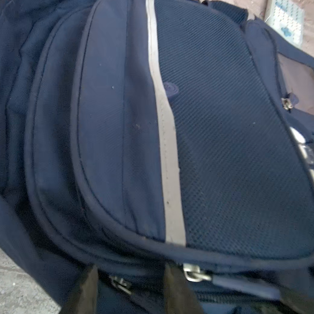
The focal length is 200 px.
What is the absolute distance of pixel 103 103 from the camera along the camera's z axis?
0.375ft

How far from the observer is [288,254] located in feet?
0.379

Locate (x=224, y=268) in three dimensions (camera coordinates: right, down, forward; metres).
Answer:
(0.030, 0.049, 0.100)

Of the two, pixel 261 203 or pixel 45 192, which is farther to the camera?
pixel 261 203

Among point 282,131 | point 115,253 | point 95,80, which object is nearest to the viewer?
point 115,253

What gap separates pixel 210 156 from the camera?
0.126 metres

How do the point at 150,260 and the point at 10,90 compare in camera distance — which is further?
the point at 10,90

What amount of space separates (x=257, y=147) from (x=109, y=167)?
0.103m

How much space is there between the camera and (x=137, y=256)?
96 mm

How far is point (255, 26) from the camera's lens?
0.890ft

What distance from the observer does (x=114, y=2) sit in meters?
0.161

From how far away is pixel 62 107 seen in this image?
12.5 centimetres

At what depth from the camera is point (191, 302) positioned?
0.229 ft

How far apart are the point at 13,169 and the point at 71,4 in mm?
143

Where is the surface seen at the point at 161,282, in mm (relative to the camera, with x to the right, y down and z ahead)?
(1, 55, 96)

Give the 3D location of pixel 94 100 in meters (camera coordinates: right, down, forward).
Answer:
(-0.037, -0.030, 0.112)

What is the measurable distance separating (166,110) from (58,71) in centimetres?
7.7

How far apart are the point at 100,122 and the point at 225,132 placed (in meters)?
0.083

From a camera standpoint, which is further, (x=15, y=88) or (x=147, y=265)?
(x=15, y=88)

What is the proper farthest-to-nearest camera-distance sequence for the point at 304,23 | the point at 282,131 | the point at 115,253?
1. the point at 304,23
2. the point at 282,131
3. the point at 115,253

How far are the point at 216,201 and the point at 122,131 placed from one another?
0.062 metres

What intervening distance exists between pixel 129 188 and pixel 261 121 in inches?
4.63

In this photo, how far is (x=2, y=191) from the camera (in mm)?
108
